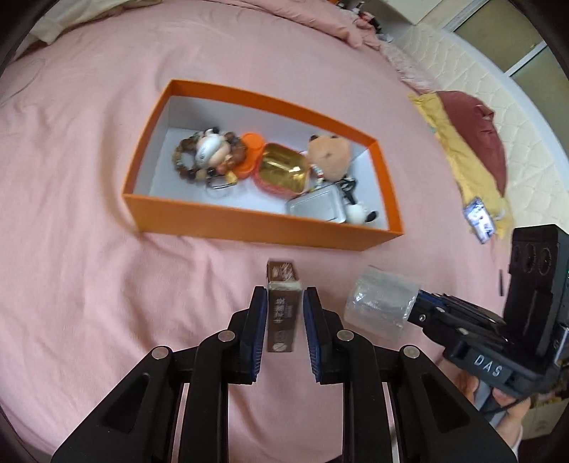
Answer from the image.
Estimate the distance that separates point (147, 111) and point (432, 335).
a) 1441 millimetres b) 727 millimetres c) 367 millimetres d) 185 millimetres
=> c)
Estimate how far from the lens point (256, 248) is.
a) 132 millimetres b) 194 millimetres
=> b)
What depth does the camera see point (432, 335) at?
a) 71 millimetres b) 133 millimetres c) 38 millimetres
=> b)
